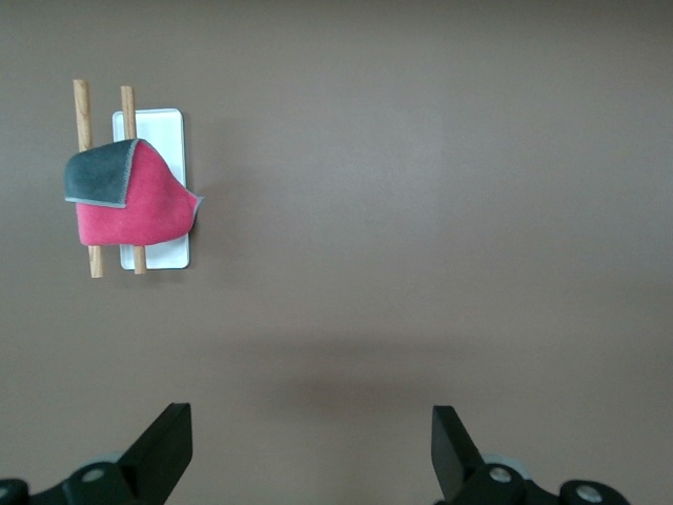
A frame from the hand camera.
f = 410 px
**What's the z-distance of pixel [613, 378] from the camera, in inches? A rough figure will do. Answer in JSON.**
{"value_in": 24}

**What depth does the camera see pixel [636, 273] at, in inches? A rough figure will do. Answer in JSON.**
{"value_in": 23}

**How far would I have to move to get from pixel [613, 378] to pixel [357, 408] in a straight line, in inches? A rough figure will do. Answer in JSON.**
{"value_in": 15}

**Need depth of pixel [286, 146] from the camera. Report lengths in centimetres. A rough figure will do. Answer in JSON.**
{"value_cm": 60}

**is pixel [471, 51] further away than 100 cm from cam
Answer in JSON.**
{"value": false}

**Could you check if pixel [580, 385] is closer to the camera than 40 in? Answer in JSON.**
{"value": true}

